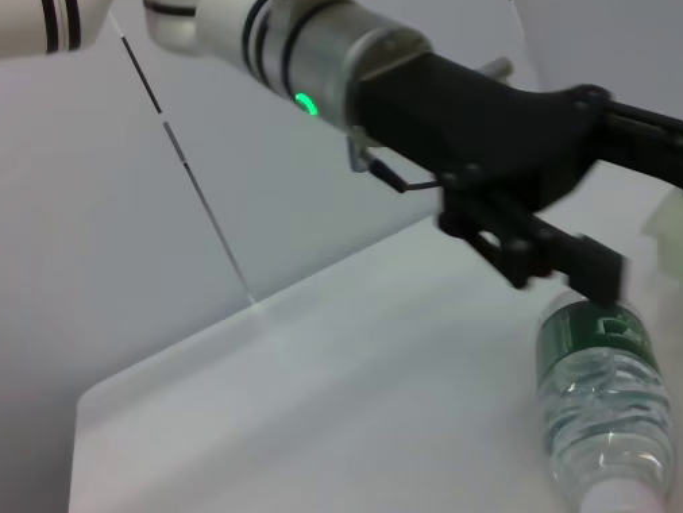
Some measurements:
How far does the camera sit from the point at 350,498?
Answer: 18.6 inches
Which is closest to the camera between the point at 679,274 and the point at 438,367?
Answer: The point at 679,274
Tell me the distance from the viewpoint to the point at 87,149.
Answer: 32.9 inches
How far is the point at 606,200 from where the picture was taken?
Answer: 29.5 inches
